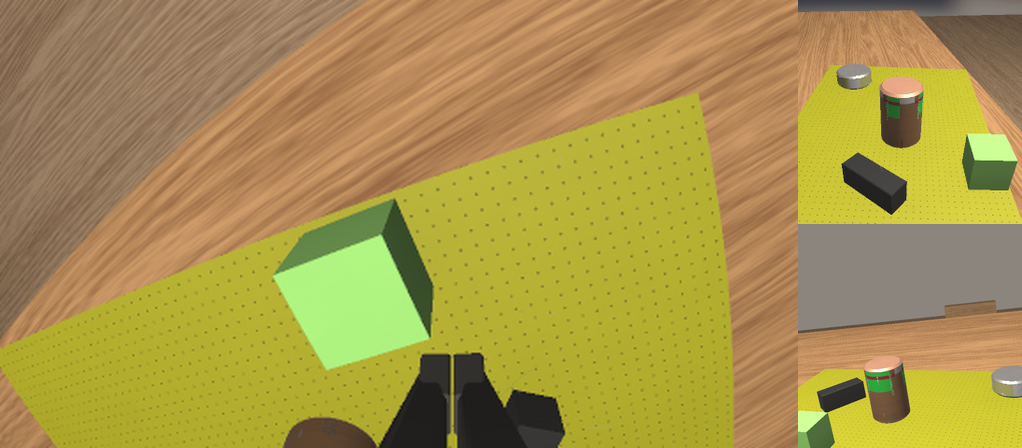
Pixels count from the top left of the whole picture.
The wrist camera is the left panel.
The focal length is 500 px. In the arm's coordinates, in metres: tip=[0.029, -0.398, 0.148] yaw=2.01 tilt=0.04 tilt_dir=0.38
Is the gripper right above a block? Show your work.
Block: at (359, 286)
Where the gripper would land: (451, 189)
Gap right in the image: about -0.046 m
Gap up in the image: about -0.032 m
Image right, in the arm's axes = (cos(yaw), sin(yaw)) = (cos(2.01), sin(2.01)) = (-0.425, 0.905)
Image up, in the arm's axes = (-sin(yaw), cos(yaw)) = (-0.905, -0.425)
Move = gap right * image right + gap up * image up = -0.046 * (-0.425, 0.905) + (-0.032) * (-0.905, -0.425) = (0.049, -0.028) m
New position = tip + move = (0.029, -0.398) + (0.049, -0.028) = (0.078, -0.426) m
Length of the move = sqrt(0.049^2 + (-0.028)^2) = 0.056 m
Lined up (within 0.02 m)? 0.056 >= 0.02, so no
